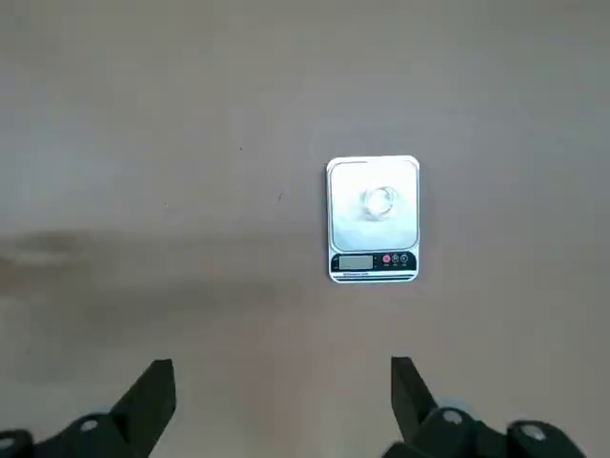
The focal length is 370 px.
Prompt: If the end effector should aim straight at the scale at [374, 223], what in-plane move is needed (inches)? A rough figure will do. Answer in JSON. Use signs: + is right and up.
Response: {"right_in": 4, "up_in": 1}

